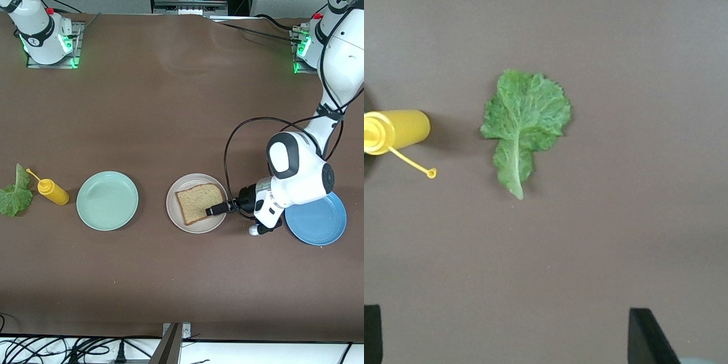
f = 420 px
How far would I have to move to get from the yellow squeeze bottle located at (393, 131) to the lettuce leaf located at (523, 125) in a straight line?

about 175 mm

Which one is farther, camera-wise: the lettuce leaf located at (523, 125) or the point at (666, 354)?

the lettuce leaf located at (523, 125)

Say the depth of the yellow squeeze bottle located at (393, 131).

about 467 mm

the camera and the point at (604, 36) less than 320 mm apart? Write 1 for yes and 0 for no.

0

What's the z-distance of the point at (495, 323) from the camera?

about 650 mm

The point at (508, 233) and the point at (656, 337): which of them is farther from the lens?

the point at (508, 233)

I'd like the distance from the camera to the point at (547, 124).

about 572 mm

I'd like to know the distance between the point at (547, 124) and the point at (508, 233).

about 171 mm

